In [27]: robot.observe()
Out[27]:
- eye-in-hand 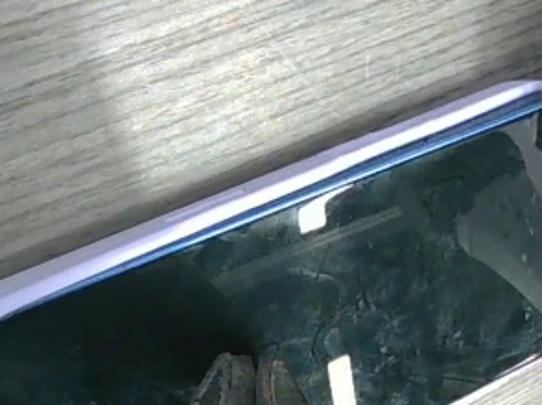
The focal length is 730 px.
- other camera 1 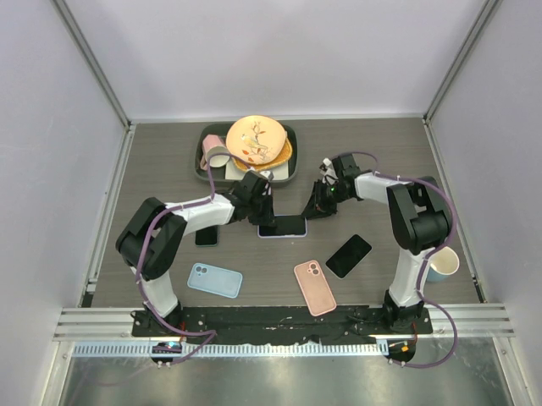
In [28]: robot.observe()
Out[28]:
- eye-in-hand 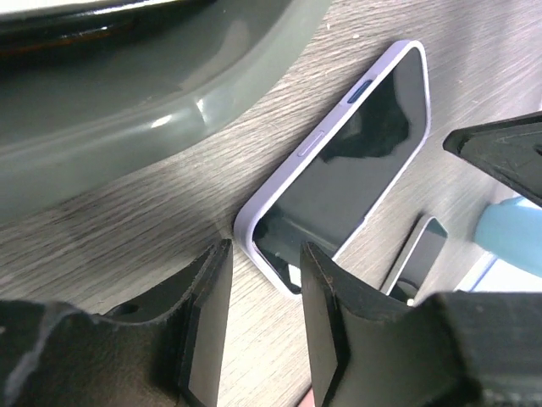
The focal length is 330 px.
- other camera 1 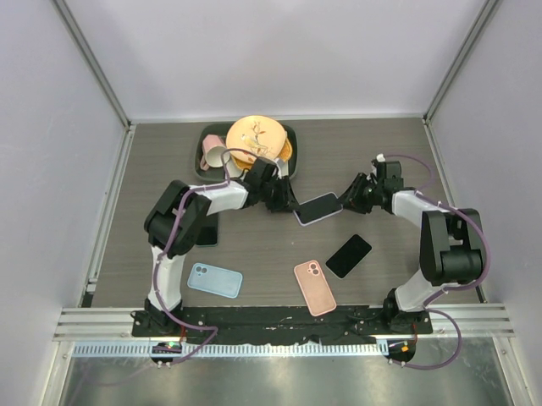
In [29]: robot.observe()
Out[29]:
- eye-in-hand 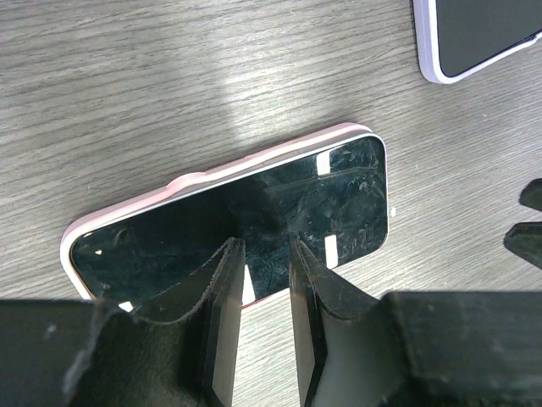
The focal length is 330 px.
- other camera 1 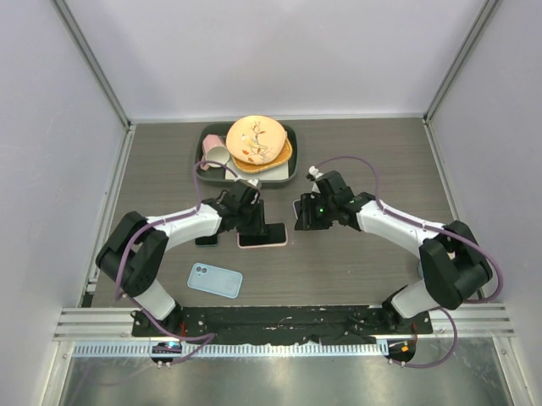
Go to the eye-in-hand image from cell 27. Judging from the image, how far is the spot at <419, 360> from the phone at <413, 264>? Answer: About 0.026 meters
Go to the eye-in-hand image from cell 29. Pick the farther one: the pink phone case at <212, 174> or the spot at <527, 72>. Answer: The spot at <527, 72>
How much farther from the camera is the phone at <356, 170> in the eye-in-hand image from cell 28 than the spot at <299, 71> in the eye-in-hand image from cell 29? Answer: 0.036 meters
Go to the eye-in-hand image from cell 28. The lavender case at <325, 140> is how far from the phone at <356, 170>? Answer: About 0.035 meters
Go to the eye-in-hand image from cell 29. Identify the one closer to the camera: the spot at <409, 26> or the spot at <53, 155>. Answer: The spot at <53, 155>
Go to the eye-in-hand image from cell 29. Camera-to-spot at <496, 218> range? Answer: About 0.248 meters
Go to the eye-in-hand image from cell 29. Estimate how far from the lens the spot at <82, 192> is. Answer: About 0.132 meters
